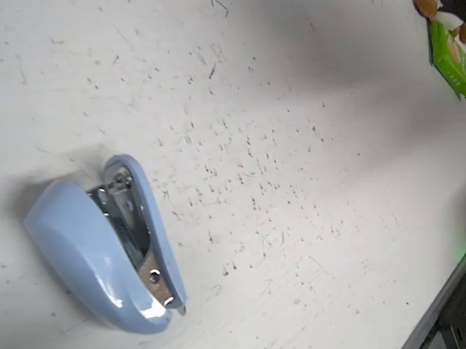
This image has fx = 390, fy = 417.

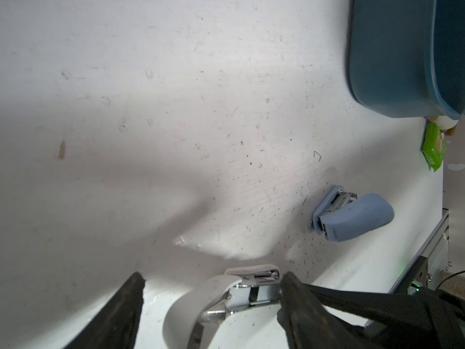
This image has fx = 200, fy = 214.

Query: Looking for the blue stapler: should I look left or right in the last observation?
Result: right
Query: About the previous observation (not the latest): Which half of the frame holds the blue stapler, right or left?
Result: left
